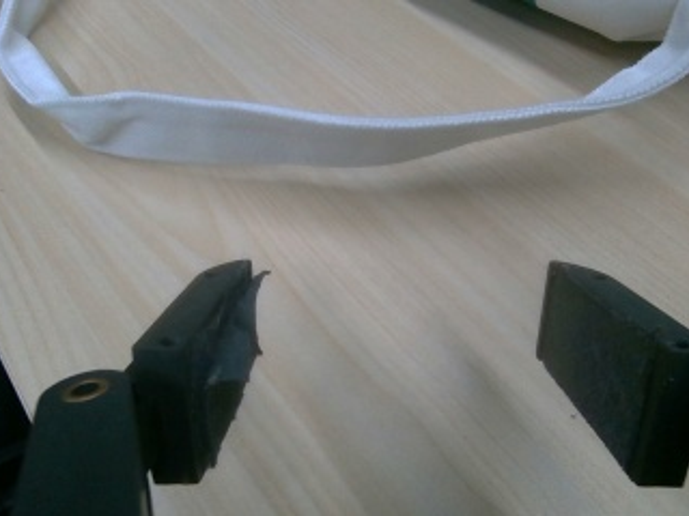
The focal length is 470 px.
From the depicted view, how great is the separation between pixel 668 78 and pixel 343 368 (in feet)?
0.386

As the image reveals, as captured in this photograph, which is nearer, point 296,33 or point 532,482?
point 532,482

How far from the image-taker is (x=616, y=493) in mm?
110

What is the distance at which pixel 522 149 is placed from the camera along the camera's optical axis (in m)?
0.162

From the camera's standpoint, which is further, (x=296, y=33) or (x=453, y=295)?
(x=296, y=33)

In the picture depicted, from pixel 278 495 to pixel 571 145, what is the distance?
14.5 cm

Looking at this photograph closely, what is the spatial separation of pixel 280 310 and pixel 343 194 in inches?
1.75

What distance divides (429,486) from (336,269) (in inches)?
2.50

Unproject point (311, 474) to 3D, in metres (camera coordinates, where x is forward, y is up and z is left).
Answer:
(0.114, -0.053, 0.008)

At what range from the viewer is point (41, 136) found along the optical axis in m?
0.169

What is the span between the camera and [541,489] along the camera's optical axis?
4.37 inches

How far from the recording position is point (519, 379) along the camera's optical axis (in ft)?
0.406

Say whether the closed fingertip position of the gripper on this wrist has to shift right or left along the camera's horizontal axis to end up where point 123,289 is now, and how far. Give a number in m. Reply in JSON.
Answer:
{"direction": "left", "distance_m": 0.076}

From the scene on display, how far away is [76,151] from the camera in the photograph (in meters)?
0.166

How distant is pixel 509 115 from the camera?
13.8 cm

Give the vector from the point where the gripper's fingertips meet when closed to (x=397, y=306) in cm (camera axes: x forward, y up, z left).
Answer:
(2.3, -0.8, -0.4)

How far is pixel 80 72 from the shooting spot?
0.609ft

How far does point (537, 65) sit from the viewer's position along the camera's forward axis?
18.2 centimetres

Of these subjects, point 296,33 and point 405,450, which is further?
point 296,33

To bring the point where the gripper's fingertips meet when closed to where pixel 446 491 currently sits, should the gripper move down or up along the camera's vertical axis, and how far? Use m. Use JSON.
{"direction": "down", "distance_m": 0.050}

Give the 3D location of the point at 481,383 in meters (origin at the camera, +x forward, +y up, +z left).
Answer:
(0.123, -0.033, -0.036)

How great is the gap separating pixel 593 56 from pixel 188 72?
161mm

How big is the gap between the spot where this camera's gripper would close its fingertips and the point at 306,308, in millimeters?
33

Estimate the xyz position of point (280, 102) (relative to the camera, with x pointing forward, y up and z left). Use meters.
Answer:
(0.175, 0.058, 0.024)

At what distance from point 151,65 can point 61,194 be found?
6.5cm
